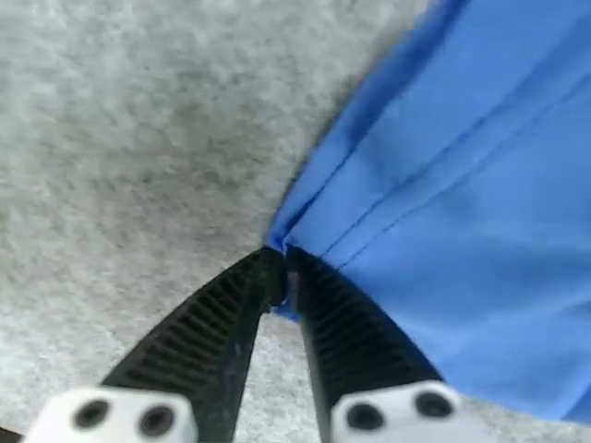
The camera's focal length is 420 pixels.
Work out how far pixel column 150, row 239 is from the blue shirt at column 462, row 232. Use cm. About 8.5 centimeters
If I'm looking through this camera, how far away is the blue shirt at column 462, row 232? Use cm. About 10.3 centimeters
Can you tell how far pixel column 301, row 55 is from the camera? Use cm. About 8.6 centimeters
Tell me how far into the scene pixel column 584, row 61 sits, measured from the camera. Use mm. About 77 millimeters
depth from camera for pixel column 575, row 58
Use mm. About 77 millimeters
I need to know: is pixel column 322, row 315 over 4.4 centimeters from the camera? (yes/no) Yes
